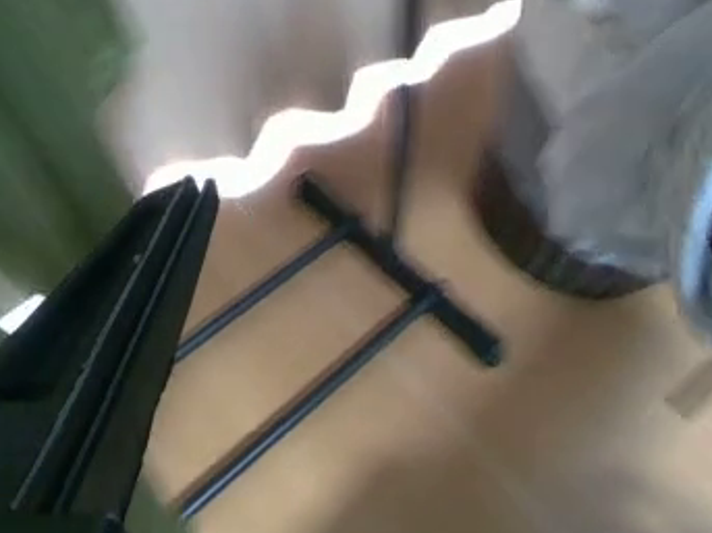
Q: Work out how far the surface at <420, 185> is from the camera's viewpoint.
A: I'd estimate 39.6 inches.
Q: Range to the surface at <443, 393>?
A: The surface at <443, 393> sits about 33.4 inches away.
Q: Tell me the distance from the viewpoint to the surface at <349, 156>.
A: 40.3 inches, roughly.
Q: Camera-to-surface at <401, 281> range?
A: It's roughly 35.8 inches from the lens.
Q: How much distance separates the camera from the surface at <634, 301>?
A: It's 36.5 inches away.
